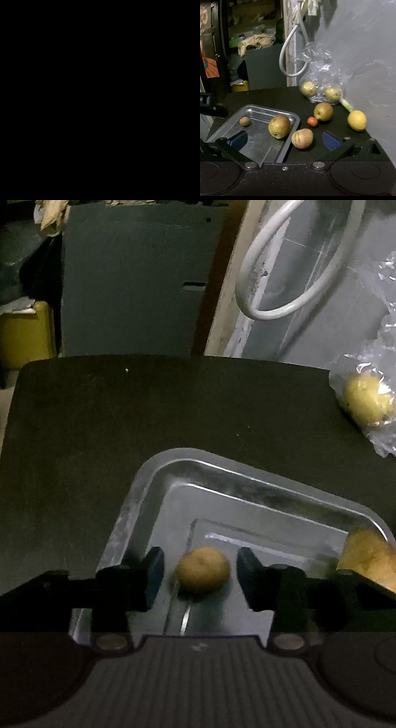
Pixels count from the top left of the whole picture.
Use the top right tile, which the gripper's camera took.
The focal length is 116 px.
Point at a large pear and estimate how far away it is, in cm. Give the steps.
Position in the image: (279, 126)
Endpoints: (270, 133), (289, 120)
Size in pixels = sqrt((289 - 270)**2 + (133 - 120)**2) = 23 px
Real size ~ 5.6 cm
Depth = focal length * real size / size in pixels = 116 * 5.6 / 23 = 28.2 cm
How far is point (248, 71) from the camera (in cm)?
109.1
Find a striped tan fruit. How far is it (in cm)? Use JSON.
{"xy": [302, 138], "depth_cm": 23.0}
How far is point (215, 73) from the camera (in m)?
1.40
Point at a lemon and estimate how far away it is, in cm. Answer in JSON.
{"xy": [356, 120], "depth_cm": 26.4}
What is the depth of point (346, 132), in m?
0.29
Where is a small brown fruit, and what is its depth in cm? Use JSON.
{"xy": [244, 121], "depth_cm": 31.7}
